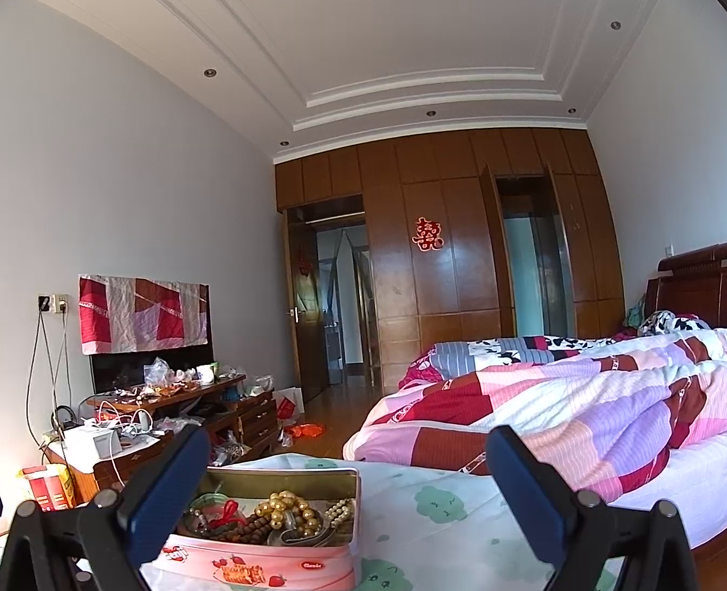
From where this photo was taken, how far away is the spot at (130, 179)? 155 centimeters.
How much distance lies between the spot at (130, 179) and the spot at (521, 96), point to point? 340 centimeters.
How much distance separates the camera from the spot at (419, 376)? 136 centimeters.
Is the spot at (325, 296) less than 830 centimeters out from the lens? Yes.
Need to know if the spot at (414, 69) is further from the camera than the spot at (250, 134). No.
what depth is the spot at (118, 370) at 124 centimeters.
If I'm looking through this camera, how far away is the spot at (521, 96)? 261 centimeters.
